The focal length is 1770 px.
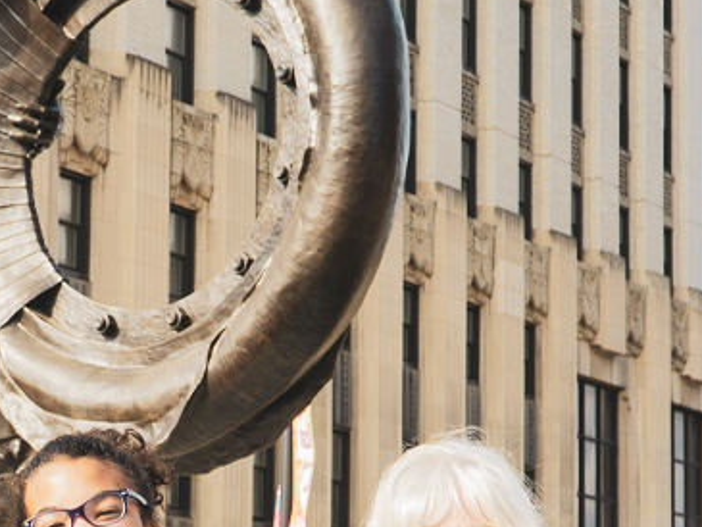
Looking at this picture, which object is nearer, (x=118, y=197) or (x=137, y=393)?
(x=137, y=393)

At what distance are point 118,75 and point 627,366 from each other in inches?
648

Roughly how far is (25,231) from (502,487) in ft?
7.33

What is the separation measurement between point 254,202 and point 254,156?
34.1 inches

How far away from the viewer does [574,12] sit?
121 ft

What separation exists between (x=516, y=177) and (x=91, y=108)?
11.9 metres

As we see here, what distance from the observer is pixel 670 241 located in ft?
129

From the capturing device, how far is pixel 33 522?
10.4ft

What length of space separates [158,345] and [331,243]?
58 cm

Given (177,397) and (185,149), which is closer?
(177,397)

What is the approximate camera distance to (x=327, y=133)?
4.25m

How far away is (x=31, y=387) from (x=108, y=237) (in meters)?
20.0

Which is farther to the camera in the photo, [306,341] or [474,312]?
[474,312]

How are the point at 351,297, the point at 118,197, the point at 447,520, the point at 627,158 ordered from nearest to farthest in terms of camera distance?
the point at 447,520
the point at 351,297
the point at 118,197
the point at 627,158

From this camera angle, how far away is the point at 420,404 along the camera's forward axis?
31.0m

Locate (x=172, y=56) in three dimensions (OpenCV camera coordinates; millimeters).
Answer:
(-2641, -3045, 26255)

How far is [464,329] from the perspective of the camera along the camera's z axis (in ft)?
105

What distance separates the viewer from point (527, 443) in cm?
3394

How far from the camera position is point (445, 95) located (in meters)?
32.1

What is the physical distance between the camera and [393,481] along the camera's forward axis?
10.5 feet

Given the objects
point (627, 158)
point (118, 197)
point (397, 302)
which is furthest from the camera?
point (627, 158)

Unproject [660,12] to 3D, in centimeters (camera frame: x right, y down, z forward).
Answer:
(650, -528, 3917)

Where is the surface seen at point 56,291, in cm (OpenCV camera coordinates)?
(-81, 7, 485)
